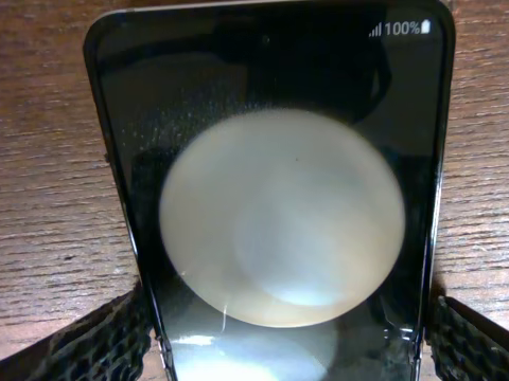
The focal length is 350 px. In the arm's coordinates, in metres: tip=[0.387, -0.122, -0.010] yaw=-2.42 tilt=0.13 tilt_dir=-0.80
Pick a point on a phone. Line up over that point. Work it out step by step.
Phone: at (195, 64)
Spot straight below the gripper: (293, 313)
Error right in the image ≈ -0.020 m
Error up in the image ≈ 0.065 m
Image right, in the arm's axes = (cos(yaw), sin(yaw)) = (cos(-2.42), sin(-2.42)) = (-0.751, -0.661)
Image up, in the arm's axes = (-sin(yaw), cos(yaw)) = (0.661, -0.751)
Move = error right * image right + error up * image up = -0.020 * (-0.751, -0.661) + 0.065 * (0.661, -0.751) = (0.058, -0.036) m
New position = tip + move = (0.387, -0.122) + (0.058, -0.036) = (0.445, -0.158) m
Length of the move = sqrt(0.058^2 + (-0.036)^2) = 0.068 m
Lined up to begin with (within 0.02 m)? 0.068 >= 0.02, so no
